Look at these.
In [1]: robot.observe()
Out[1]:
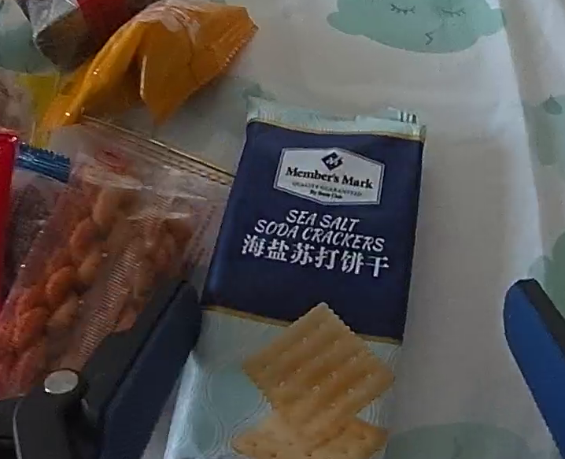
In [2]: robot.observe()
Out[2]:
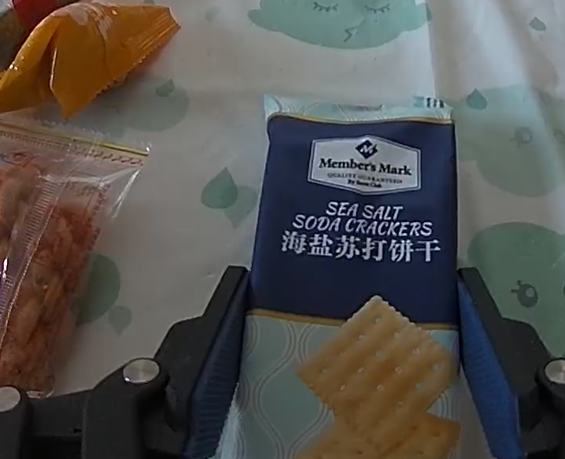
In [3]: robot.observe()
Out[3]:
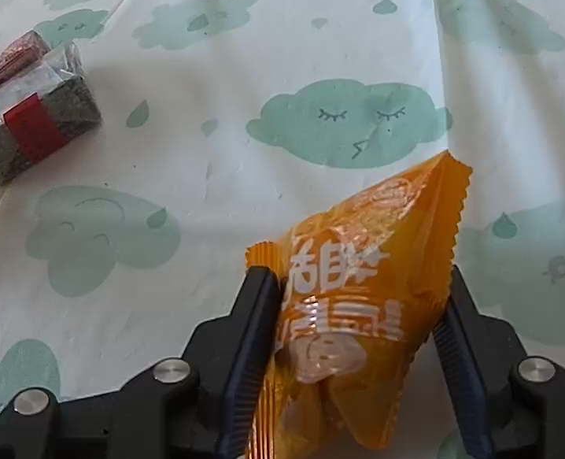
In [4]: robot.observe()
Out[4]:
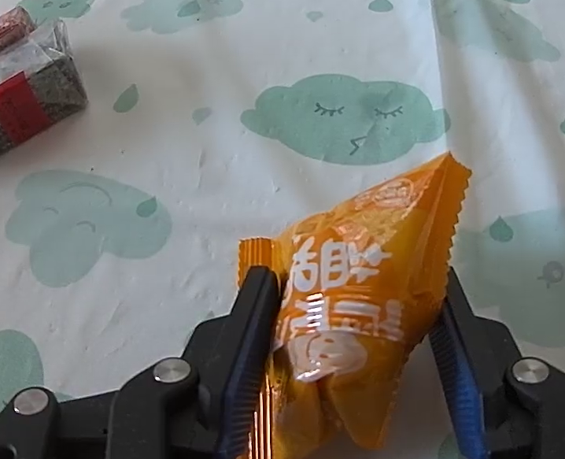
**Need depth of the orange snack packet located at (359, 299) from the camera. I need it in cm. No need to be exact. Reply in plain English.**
The z-distance from the camera to the orange snack packet located at (359, 299) is 9 cm.

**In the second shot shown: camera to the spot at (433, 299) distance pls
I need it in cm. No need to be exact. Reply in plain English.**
The depth at the spot at (433, 299) is 11 cm.

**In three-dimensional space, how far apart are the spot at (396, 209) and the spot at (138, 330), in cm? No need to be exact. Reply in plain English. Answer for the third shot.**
The straight-line distance between the spot at (396, 209) and the spot at (138, 330) is 9 cm.

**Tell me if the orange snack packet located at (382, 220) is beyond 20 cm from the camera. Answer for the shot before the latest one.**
No

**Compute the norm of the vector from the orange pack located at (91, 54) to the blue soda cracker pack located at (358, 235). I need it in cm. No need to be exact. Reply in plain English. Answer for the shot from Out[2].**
A straight line from the orange pack located at (91, 54) to the blue soda cracker pack located at (358, 235) would be 11 cm long.

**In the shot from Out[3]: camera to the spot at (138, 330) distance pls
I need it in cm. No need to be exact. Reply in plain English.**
The depth at the spot at (138, 330) is 14 cm.

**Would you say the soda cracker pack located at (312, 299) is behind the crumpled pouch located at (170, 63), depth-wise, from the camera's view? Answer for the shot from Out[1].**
No

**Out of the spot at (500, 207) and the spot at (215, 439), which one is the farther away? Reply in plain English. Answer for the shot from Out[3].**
Given the spot at (500, 207) and the spot at (215, 439), the farther one from the lens is the spot at (500, 207).

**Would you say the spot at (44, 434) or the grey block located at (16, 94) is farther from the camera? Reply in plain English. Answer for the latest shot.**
For the spot at (44, 434) versus the grey block located at (16, 94), the deeper object is the grey block located at (16, 94).

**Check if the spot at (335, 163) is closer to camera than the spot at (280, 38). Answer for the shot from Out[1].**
Yes

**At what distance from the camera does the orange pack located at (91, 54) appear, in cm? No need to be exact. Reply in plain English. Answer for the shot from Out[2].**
From the lens, the orange pack located at (91, 54) is about 15 cm away.

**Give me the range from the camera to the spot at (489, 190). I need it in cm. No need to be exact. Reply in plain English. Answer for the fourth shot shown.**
The spot at (489, 190) has a depth from the camera of 14 cm.

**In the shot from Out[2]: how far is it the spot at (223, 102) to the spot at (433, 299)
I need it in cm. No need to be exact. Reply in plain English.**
As the crow flies, the spot at (223, 102) to the spot at (433, 299) is 10 cm.

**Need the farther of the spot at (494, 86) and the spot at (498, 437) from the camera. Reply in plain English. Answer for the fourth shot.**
Between the spot at (494, 86) and the spot at (498, 437), the more distant from the lens is the spot at (494, 86).

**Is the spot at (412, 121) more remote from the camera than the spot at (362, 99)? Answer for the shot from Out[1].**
No

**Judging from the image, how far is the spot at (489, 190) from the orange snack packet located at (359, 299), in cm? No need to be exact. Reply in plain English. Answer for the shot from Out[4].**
The 3D distance between the spot at (489, 190) and the orange snack packet located at (359, 299) comes to 8 cm.

